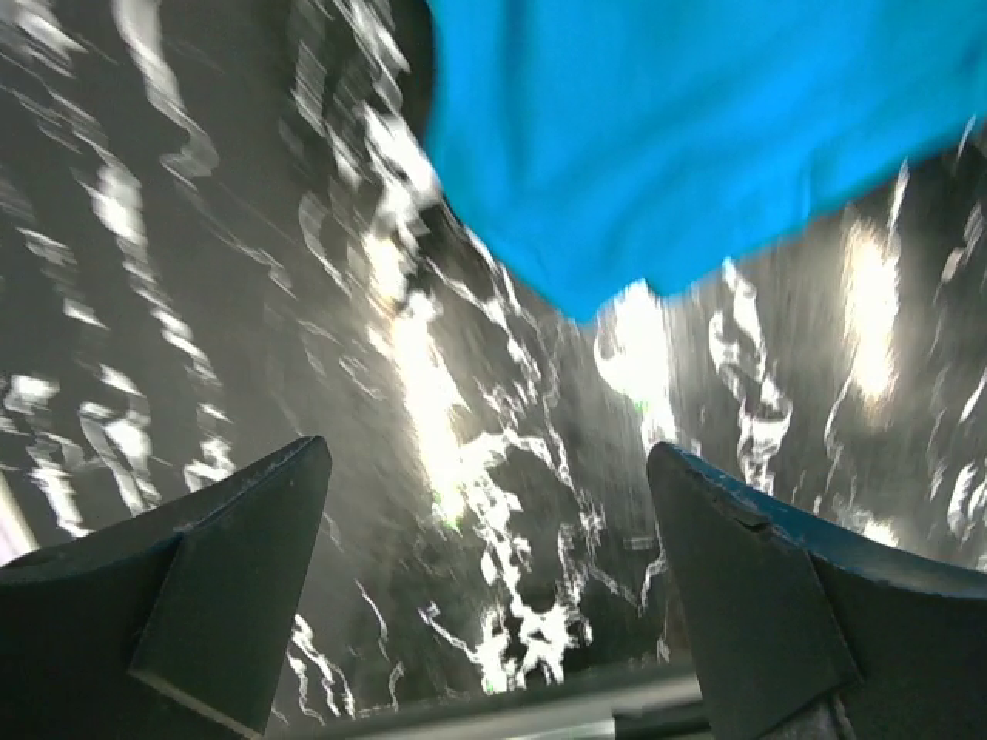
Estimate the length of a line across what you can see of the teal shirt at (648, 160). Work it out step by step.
Actual size: about 20.0 cm
Edges: (432, 160), (902, 160)
Size in pixels = 902 - 432 = 470 px
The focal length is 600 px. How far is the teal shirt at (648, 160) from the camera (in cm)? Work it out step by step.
Distance from the camera = focal length * actual size / size in pixels = 600 * 20.0 / 470 = 25.5 cm
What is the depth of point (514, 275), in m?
0.271
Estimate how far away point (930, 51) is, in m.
0.237
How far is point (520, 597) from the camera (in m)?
0.327
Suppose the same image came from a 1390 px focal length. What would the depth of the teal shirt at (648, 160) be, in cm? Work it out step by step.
Distance from the camera = focal length * actual size / size in pixels = 1390 * 20.0 / 470 = 59.1 cm
